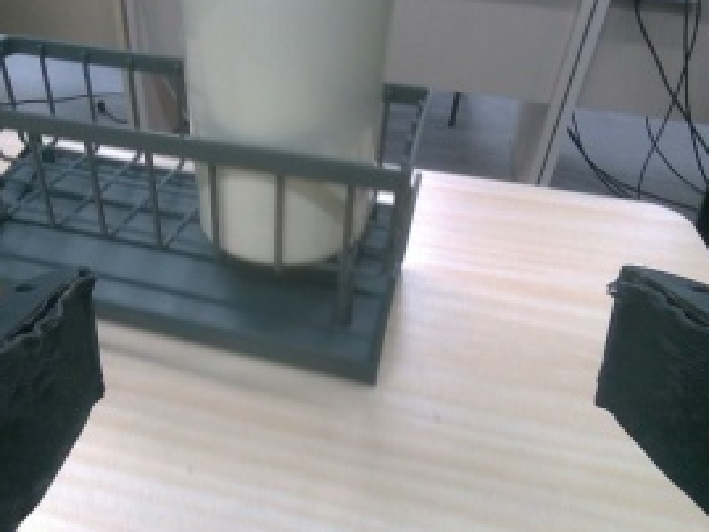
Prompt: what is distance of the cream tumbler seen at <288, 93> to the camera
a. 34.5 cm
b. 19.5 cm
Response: b. 19.5 cm

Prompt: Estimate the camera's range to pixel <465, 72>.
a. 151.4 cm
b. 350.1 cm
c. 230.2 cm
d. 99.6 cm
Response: a. 151.4 cm

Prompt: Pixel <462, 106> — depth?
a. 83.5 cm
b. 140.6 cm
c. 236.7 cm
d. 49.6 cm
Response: c. 236.7 cm

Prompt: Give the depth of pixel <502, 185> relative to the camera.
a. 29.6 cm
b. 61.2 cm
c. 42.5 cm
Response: c. 42.5 cm

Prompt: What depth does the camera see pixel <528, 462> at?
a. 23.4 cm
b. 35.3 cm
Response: a. 23.4 cm

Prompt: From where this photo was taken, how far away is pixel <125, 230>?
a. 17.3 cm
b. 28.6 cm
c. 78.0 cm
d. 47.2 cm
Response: b. 28.6 cm

